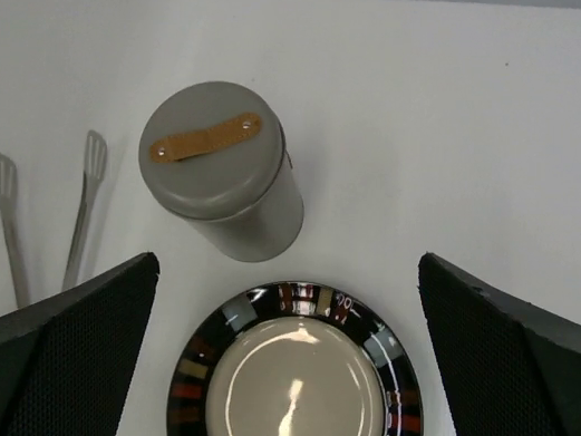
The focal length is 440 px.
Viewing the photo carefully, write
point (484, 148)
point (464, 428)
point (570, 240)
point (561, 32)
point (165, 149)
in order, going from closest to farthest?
1. point (464, 428)
2. point (165, 149)
3. point (570, 240)
4. point (484, 148)
5. point (561, 32)

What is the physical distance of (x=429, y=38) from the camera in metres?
0.52

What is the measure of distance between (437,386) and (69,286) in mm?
390

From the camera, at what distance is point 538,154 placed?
1.481ft

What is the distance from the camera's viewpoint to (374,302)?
428 millimetres

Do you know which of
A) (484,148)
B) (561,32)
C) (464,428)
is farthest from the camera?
(561,32)

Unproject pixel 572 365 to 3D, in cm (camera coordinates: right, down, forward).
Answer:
(4.6, 2.4, 7.1)

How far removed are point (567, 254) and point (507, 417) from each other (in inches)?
15.42

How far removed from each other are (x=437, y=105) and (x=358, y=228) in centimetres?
17.0

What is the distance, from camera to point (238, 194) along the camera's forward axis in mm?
303

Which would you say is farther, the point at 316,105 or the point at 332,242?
the point at 316,105

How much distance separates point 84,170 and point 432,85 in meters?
0.42

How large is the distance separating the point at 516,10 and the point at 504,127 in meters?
0.16

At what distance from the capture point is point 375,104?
499 mm

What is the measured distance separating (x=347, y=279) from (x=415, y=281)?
66mm

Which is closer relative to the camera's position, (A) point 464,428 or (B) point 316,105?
(A) point 464,428

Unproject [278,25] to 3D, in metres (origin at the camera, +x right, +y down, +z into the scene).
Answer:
(-0.016, -0.250, 0.556)

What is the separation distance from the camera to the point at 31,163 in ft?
1.77

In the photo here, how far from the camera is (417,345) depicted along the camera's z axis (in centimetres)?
40.9

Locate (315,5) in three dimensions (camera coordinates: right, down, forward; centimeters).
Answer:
(3.2, -27.8, 55.8)

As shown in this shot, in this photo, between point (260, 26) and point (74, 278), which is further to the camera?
point (260, 26)

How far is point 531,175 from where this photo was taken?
1.460ft

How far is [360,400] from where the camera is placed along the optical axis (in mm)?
391
